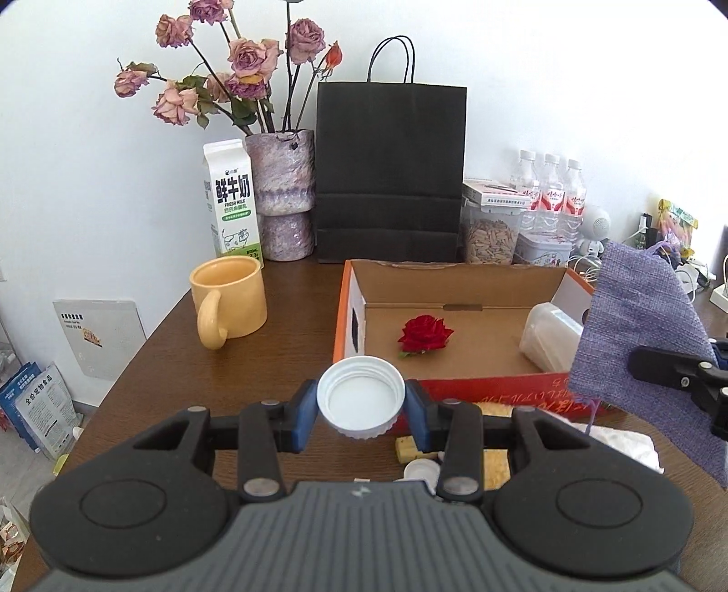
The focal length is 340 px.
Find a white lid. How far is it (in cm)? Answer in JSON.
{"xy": [360, 395], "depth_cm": 14.6}
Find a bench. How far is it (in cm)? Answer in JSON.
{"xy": [282, 319], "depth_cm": 44.8}
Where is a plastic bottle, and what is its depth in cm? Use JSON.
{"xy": [548, 335], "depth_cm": 32.6}
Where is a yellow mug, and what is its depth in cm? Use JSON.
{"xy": [230, 298], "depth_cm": 37.7}
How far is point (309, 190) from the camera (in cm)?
56.9
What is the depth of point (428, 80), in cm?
54.9
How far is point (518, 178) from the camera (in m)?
0.610
